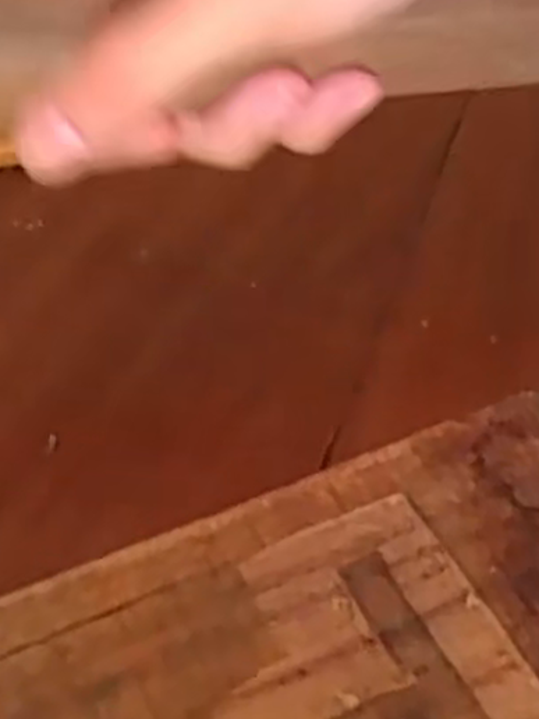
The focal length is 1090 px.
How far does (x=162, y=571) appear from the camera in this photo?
22.2 centimetres

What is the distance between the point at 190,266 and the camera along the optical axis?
0.331 metres

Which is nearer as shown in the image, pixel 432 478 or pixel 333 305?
pixel 432 478

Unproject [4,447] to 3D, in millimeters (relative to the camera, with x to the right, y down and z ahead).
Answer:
(-71, 24, 287)

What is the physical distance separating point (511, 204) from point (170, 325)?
0.159 metres

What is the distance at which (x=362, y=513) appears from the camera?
23.4cm

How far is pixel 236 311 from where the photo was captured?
322 mm

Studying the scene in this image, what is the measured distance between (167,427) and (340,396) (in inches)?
2.01

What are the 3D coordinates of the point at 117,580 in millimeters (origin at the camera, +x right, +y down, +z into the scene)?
(-31, 45, 220)

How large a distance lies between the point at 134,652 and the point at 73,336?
12.5 cm

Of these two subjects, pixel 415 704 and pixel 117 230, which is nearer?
pixel 415 704

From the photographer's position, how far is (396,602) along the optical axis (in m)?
0.220

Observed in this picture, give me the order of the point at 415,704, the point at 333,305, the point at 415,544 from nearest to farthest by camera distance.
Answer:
the point at 415,704, the point at 415,544, the point at 333,305

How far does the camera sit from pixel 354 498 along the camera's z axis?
0.237 meters

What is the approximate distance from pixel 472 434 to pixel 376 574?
1.68 inches

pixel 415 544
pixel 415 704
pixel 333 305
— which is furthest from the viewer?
pixel 333 305

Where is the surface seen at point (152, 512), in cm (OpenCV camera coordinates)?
(-3.0, 3.9, 27.8)

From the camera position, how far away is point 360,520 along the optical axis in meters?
0.234

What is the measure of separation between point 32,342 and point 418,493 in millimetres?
130

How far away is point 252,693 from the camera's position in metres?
0.207

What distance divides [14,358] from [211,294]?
6.1 cm

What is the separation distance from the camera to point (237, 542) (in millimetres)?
228
